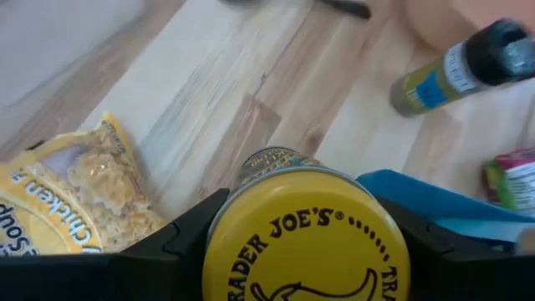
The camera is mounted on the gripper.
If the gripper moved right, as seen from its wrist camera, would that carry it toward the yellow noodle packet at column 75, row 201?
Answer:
no
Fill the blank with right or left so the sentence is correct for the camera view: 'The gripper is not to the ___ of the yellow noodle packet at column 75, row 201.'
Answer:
left
